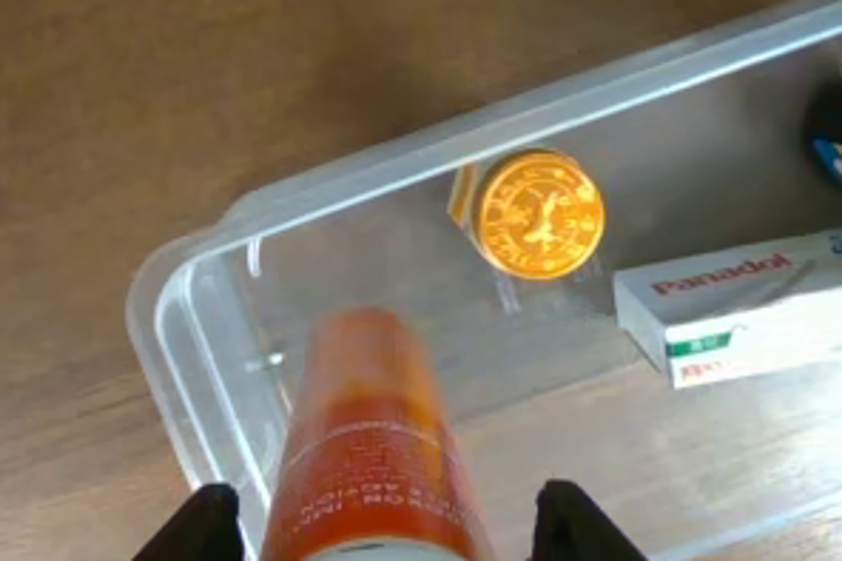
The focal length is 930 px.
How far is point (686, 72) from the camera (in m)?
0.234
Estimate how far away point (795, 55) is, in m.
0.333
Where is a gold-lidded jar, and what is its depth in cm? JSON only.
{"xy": [524, 206], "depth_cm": 27.8}
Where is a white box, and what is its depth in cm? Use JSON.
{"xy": [746, 311], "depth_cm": 29.2}
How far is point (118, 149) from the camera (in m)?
0.322
